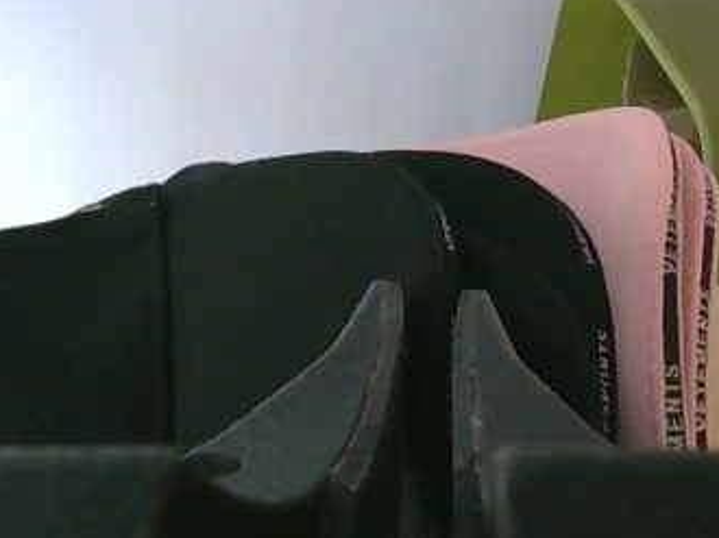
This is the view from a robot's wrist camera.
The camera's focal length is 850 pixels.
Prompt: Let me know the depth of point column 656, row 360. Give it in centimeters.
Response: 15.2

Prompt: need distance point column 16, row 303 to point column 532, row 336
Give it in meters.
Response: 0.121

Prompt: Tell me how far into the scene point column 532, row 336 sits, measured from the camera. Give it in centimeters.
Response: 15.4

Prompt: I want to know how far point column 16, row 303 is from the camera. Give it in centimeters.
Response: 20.7

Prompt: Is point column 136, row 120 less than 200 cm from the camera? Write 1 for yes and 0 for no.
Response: 1

